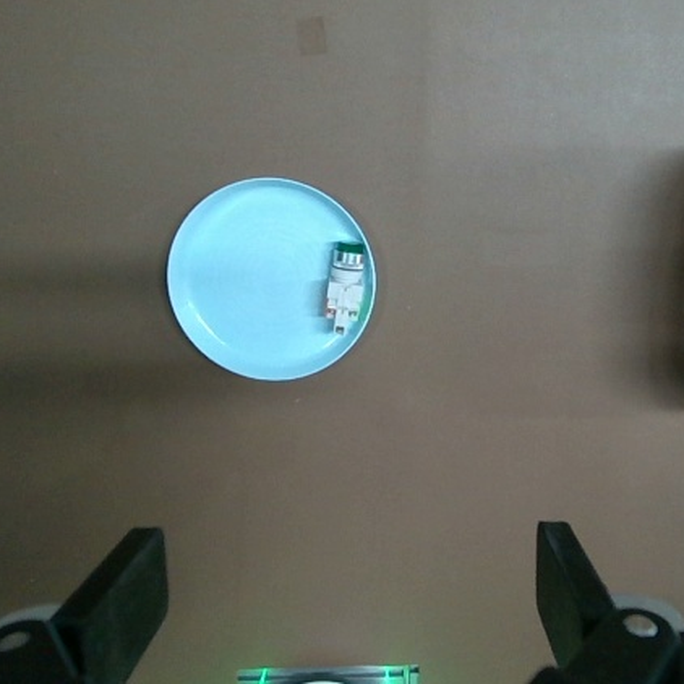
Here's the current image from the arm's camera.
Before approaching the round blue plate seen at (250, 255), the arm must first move 12 centimetres to the left and 7 centimetres up.
